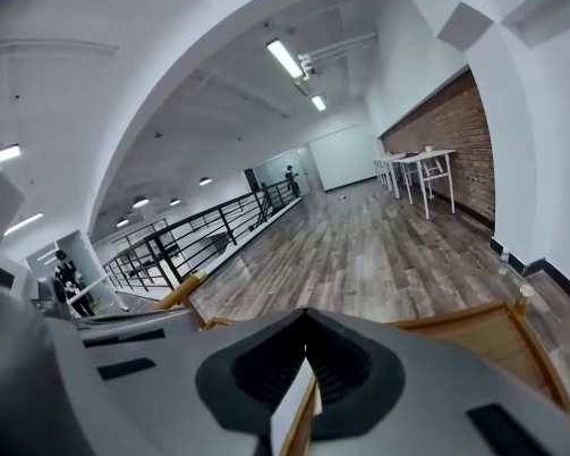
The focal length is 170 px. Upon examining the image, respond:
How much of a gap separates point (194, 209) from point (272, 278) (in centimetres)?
441.8

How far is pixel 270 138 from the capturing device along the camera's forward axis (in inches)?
211.88

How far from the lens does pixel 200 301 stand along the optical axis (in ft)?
6.624

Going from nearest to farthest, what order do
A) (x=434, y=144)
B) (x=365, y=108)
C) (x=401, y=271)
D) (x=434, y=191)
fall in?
(x=401, y=271) < (x=434, y=144) < (x=434, y=191) < (x=365, y=108)

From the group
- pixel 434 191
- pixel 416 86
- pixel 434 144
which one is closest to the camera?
pixel 416 86

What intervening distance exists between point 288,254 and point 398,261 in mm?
1445

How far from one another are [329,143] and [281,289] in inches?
191.31

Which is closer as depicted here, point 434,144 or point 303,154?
point 434,144

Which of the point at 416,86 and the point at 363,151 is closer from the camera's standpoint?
the point at 416,86

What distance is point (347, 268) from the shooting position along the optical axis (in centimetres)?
154.1

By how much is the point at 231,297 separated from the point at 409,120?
380.2cm

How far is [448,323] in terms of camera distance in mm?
176

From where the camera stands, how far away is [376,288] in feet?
3.718

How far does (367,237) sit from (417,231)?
1.916 feet

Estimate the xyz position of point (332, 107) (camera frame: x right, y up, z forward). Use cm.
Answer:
(141.4, 384.1, 462.5)

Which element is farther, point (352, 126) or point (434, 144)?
point (352, 126)

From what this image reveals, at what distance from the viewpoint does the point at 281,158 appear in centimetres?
530.0

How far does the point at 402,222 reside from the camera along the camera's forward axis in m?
1.864

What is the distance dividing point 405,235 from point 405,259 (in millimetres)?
464

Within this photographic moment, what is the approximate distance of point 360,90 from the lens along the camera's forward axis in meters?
3.985

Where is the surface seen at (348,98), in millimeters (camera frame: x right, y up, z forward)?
(1901, 4141, 4423)

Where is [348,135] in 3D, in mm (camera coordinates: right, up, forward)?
(1919, 2902, 4724)

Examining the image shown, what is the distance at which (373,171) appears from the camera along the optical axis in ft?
15.762
